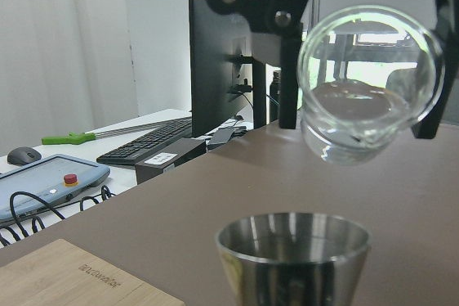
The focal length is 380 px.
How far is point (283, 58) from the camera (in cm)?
13.7
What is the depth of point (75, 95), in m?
2.380
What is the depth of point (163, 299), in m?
0.424
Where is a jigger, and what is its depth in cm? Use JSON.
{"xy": [292, 264], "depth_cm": 13.7}
